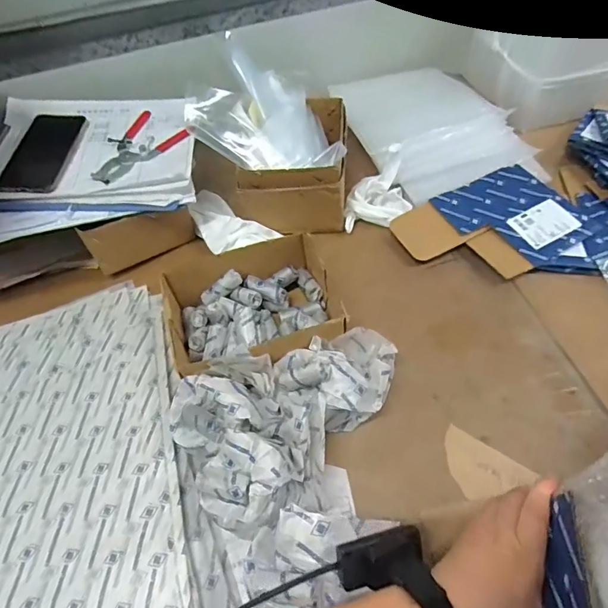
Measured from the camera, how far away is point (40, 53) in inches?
26.40

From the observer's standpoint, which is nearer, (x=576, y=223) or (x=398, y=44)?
(x=576, y=223)

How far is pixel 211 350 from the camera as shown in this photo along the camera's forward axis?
548 mm

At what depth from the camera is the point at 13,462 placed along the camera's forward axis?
1.679 ft

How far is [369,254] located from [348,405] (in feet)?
0.869

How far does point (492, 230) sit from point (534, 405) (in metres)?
0.252

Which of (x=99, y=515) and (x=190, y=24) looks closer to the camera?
(x=99, y=515)

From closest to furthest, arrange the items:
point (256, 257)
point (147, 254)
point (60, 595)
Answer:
point (60, 595) < point (256, 257) < point (147, 254)

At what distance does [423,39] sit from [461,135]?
0.274 m

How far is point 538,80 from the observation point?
72.5cm

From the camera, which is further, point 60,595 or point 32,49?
point 32,49

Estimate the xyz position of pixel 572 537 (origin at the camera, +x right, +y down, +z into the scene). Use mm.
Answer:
(180, 157, 301)

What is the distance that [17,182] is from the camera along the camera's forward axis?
63.5cm

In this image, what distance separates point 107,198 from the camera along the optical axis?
61.3 cm

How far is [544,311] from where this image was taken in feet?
2.010

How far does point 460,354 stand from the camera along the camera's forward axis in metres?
0.553

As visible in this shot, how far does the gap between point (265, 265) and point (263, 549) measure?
1.136 ft

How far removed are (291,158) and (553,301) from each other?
0.413m

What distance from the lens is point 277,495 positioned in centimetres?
42.0

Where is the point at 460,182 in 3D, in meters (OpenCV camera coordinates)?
(0.238, -0.185, 0.683)

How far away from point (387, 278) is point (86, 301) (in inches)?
17.13

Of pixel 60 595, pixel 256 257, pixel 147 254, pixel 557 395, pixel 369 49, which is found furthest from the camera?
pixel 369 49

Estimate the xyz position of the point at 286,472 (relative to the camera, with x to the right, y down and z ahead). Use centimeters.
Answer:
(-1.7, 16.1, 43.0)
